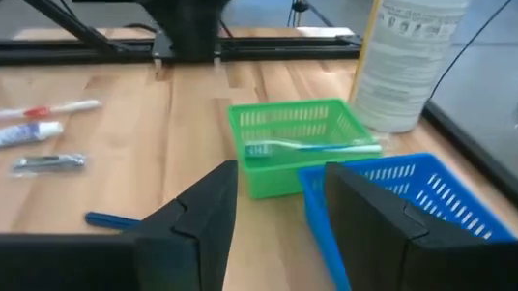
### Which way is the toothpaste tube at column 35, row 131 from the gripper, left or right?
left

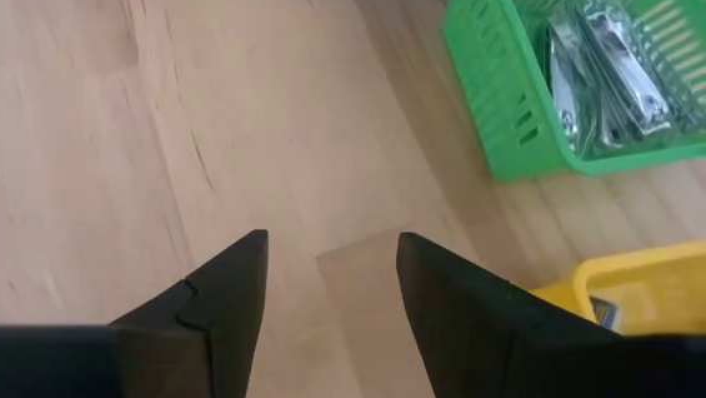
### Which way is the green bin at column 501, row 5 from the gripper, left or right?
right

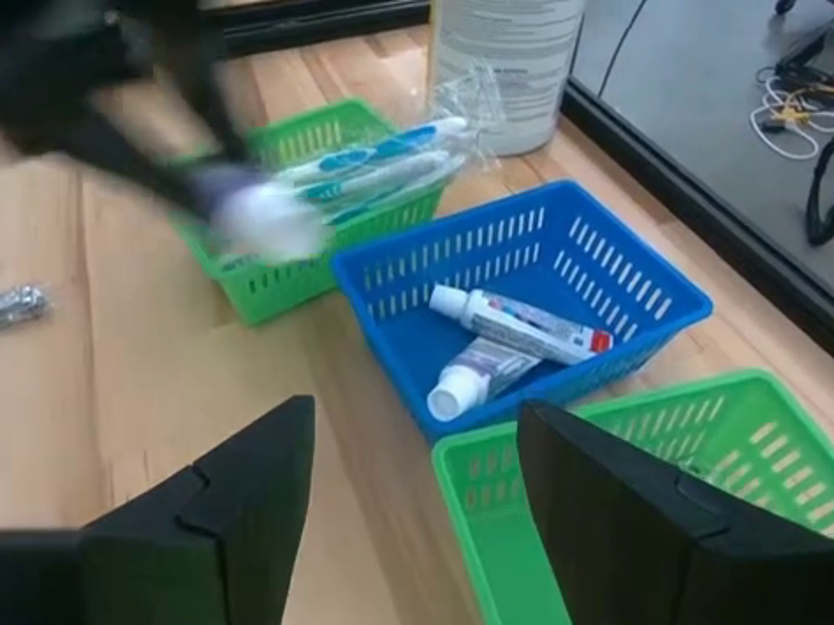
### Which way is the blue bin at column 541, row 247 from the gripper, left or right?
right

